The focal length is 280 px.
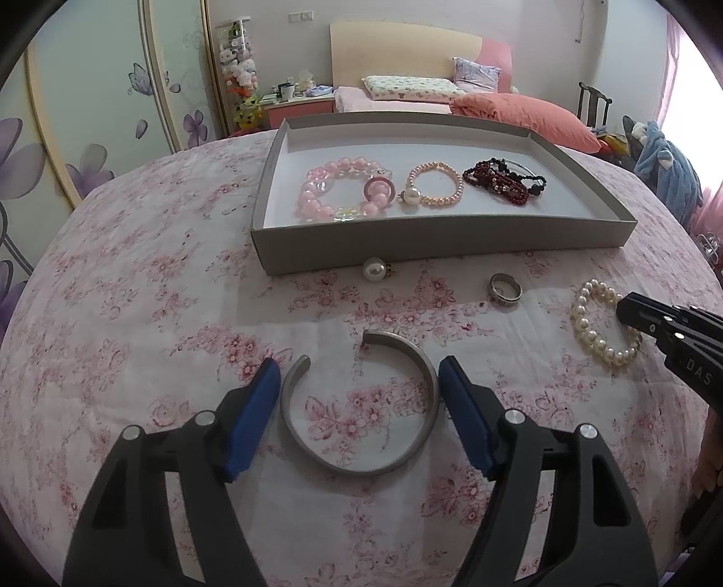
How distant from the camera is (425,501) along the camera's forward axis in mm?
86

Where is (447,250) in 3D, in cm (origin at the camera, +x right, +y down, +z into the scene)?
(5.2, -2.6, 15.9)

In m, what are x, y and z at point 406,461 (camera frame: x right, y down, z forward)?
(0.019, 0.068, 0.097)

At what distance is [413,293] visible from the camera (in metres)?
0.15

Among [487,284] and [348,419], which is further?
[487,284]

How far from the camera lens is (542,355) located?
0.404ft

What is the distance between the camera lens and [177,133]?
1038mm

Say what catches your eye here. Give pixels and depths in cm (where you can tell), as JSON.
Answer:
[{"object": "silver ring", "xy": [505, 291]}, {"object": "pink bead bracelet", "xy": [334, 190]}, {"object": "silver open cuff bangle", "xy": [361, 406]}, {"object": "loose pearl", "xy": [374, 269], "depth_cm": 15.1}, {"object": "peach pearl bracelet", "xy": [436, 185]}, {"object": "grey tray", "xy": [433, 241], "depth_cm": 15.0}]

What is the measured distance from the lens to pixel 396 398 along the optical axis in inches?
4.51

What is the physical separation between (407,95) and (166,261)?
69.41 inches

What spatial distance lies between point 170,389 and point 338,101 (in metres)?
1.86

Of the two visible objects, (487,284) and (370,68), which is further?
(370,68)

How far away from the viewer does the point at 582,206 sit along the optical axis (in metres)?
0.22

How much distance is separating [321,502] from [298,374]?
0.191ft

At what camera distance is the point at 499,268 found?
16.1 cm

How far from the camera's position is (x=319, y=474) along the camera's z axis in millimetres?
94

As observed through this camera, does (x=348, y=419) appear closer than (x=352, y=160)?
Yes

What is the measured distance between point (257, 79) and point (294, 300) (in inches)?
86.89
